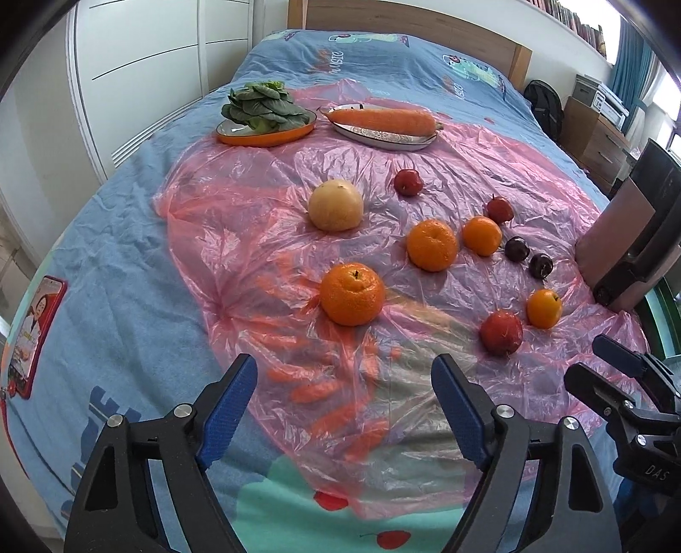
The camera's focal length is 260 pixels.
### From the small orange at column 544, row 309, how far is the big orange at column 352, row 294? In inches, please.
7.0 inches

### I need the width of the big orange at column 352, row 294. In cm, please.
4.5 centimeters

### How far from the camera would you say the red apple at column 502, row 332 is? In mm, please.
165 millimeters

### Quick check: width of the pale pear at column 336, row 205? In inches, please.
2.0 inches

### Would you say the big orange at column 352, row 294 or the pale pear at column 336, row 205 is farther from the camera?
the pale pear

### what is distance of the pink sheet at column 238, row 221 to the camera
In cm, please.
21.6 centimeters

